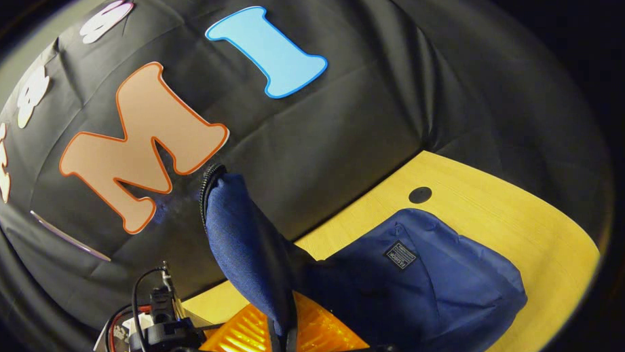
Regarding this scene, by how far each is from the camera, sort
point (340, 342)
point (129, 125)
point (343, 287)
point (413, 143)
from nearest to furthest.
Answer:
1. point (340, 342)
2. point (343, 287)
3. point (129, 125)
4. point (413, 143)

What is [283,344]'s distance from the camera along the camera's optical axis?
0.222 feet

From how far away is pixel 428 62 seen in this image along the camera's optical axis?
40.2 centimetres

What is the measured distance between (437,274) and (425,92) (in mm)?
441

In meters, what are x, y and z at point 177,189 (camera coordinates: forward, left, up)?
(0.385, 0.279, -0.026)

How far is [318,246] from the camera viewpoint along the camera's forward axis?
0.433 m

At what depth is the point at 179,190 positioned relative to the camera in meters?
0.387

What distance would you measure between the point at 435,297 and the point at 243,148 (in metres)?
0.410

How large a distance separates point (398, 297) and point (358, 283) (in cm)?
5.6

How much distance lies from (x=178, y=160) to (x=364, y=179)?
0.401 metres

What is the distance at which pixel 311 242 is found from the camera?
45.7 centimetres

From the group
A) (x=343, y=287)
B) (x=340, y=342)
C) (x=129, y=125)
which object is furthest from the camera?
(x=129, y=125)

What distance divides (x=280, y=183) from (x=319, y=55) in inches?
12.33

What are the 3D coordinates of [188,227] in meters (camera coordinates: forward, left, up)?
(0.417, 0.278, -0.128)

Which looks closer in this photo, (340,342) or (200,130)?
(340,342)

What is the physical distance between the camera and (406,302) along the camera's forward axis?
186 mm

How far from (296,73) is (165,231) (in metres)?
0.486

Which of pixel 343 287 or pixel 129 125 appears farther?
pixel 129 125

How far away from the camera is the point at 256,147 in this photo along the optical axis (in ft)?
1.326

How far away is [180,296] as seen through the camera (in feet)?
1.573

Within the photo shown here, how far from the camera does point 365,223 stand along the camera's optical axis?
0.411 m

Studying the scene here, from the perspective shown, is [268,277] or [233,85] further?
[233,85]

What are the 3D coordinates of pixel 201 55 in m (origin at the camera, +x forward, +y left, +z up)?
(0.333, 0.209, 0.290)
